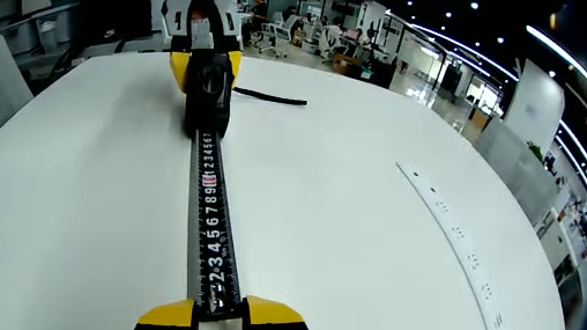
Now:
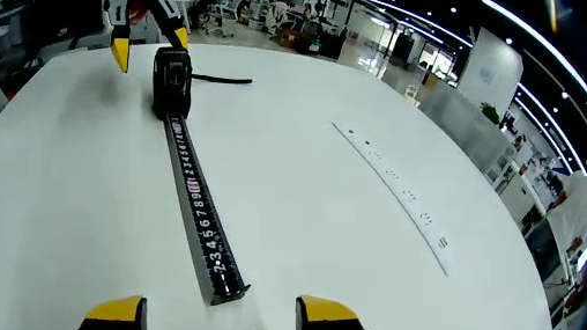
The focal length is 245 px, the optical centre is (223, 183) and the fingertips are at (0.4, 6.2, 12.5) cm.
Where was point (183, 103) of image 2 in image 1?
[219, 119]
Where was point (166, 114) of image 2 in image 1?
[197, 130]
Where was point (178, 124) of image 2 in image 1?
[210, 139]
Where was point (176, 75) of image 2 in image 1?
[209, 81]
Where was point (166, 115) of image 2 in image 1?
[196, 131]
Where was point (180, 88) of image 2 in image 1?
[217, 98]
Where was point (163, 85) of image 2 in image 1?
[197, 92]
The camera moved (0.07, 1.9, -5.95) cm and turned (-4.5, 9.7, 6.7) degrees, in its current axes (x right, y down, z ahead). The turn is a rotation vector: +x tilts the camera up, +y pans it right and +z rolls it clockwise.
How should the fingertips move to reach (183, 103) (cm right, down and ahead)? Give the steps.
Same point in image 1: (219, 119)
Lens distortion: too large to triangulate
Depth by eye ~ 28.7 cm
Right of the camera ~ -5.0 cm
Down from the camera ~ -9.8 cm
From the fingertips = (right, down, depth) - fingertips = (-5.0, -9.8, 28.7) - (0.4, 6.2, 12.5) = (-5.4, -16.0, 16.2) cm
Would the fingertips close on that exact spot? no
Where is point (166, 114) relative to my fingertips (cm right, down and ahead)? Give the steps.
Same point in image 1: (197, 130)
Lens distortion: too large to triangulate
Depth by eye ~ 29.1 cm
Right of the camera ~ -7.1 cm
Down from the camera ~ -8.7 cm
From the fingertips = (right, down, depth) - fingertips = (-7.1, -8.7, 29.1) - (0.4, 6.2, 12.5) = (-7.5, -14.9, 16.6) cm
Would the fingertips close on that exact spot? no
